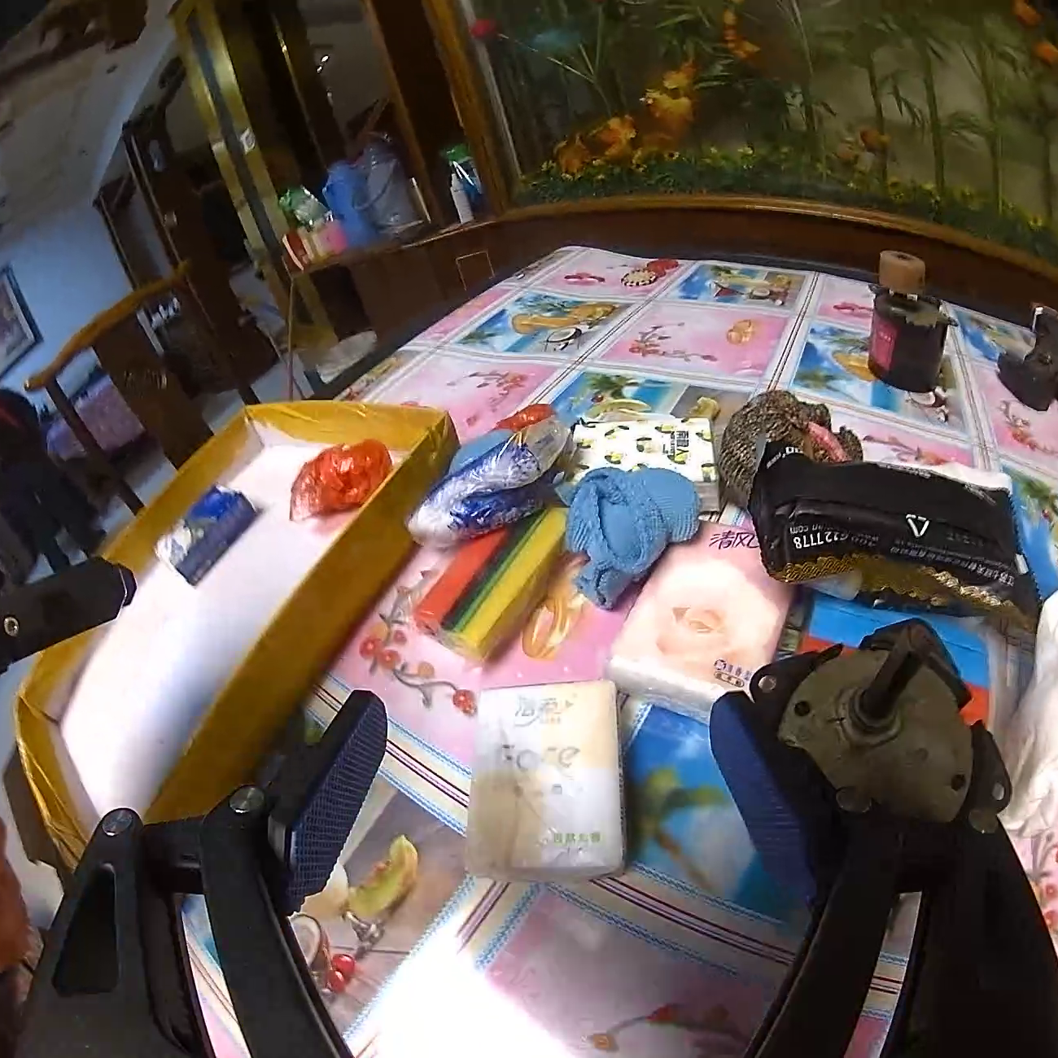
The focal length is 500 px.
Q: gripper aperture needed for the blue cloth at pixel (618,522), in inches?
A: 1.9 inches or so.
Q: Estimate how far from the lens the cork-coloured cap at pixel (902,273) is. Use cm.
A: 21.9 centimeters or so.
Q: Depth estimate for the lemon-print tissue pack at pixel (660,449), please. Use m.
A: About 0.229 meters from the camera.
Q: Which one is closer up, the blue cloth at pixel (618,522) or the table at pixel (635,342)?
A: That's the blue cloth.
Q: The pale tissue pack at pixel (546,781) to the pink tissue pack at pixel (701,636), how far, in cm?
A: Around 7.0 centimeters.
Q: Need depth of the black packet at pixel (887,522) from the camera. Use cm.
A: I'd estimate 13.9 centimeters.
